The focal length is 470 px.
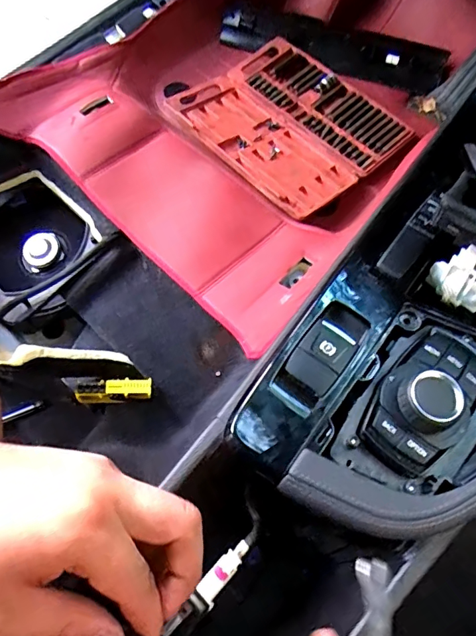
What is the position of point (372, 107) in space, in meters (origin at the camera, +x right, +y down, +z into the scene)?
(0.226, -0.353, 0.781)

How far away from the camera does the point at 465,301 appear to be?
38.1cm

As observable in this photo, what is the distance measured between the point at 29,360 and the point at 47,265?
22.3 cm

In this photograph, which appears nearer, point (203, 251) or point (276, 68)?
point (203, 251)

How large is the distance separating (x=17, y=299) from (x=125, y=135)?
0.950 feet

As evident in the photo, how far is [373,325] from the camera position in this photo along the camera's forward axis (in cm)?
35.2

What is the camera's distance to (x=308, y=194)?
2.294ft

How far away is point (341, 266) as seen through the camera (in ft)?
1.254

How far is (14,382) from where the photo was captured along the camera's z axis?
61.3cm

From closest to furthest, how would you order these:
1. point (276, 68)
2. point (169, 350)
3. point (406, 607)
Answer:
1. point (406, 607)
2. point (169, 350)
3. point (276, 68)

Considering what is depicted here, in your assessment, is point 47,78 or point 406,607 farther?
point 47,78

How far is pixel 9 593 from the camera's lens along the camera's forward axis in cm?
20.6

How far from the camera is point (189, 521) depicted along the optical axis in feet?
0.802

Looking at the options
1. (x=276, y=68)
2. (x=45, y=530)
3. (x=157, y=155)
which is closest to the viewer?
(x=45, y=530)

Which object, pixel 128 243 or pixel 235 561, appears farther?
pixel 128 243

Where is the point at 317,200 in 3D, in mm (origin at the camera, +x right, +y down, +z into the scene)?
(119, -176, 698)

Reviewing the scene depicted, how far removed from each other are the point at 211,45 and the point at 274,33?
12.1cm

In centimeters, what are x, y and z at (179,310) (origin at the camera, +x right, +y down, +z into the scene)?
(-8.2, -1.1, 66.0)

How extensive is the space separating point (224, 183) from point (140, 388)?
327mm

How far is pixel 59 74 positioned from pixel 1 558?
731 mm

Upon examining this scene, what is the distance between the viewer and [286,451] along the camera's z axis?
308mm

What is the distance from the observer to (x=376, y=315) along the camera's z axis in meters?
0.357

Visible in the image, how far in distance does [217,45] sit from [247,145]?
280 mm
